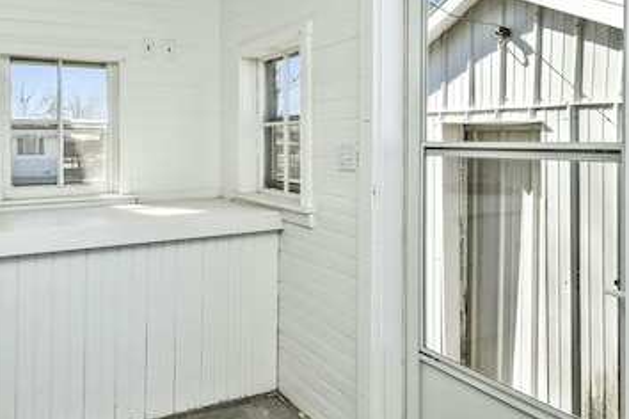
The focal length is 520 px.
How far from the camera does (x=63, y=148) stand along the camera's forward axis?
313 centimetres

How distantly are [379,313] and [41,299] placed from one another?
1547 mm

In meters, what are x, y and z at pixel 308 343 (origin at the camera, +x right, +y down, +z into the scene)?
(-0.05, 0.69, 2.79)

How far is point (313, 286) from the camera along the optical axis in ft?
8.94

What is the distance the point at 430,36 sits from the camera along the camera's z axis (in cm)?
217

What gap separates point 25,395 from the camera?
2320 millimetres

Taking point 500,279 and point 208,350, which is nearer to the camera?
point 500,279

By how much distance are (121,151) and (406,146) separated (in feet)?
6.22

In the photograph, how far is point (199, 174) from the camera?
11.6ft

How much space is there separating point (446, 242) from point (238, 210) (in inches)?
47.9

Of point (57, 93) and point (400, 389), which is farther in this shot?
point (57, 93)

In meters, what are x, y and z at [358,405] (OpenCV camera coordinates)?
(0.17, 0.86, 2.40)

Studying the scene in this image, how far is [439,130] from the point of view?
2.18m

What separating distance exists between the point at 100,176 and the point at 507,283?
2.50 metres

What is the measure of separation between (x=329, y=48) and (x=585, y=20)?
1.08m

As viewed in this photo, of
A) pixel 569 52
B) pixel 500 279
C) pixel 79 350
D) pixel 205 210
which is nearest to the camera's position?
pixel 569 52

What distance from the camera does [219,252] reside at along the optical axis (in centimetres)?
282

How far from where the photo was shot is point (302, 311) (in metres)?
2.82

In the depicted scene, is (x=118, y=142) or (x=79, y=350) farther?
(x=118, y=142)

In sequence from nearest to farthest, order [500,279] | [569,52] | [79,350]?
1. [569,52]
2. [500,279]
3. [79,350]

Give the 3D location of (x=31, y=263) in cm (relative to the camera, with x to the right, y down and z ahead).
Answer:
(-132, 25, 228)

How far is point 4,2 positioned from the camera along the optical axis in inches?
109

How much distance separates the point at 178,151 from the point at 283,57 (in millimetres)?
968
